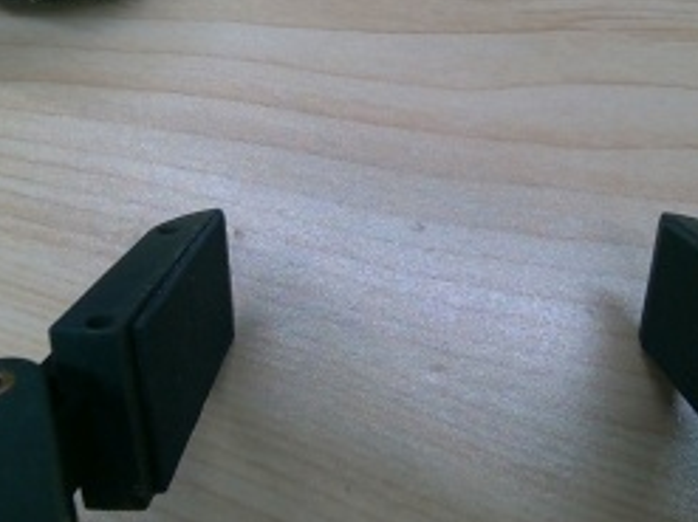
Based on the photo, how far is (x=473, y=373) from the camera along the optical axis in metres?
0.106

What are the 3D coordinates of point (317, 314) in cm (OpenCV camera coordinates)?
(-0.5, 0.9, 11.1)

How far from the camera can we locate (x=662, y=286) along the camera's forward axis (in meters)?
0.086

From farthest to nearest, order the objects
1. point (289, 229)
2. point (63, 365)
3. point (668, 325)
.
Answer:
1. point (289, 229)
2. point (668, 325)
3. point (63, 365)

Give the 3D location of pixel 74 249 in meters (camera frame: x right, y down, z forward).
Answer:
(-0.051, -0.002, 0.118)

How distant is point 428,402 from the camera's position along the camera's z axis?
10.4cm

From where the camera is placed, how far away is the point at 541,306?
0.110 m

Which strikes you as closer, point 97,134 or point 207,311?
point 207,311

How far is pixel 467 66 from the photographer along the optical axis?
133 millimetres

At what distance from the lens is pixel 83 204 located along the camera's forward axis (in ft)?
0.400

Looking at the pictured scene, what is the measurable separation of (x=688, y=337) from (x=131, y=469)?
0.071m

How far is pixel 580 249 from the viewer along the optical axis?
114 millimetres

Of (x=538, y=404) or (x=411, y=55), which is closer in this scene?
(x=538, y=404)

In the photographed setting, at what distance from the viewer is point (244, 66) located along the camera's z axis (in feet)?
0.441

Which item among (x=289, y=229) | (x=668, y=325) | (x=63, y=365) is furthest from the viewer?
(x=289, y=229)

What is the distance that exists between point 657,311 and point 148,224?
91mm

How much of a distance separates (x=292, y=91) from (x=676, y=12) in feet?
0.303

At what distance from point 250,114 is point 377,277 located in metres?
0.046

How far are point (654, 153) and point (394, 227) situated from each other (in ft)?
0.186

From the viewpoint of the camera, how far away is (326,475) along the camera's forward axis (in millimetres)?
100

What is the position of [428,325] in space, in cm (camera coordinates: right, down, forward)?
(1.4, 1.1, 10.9)

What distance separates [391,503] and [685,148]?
9.2 centimetres
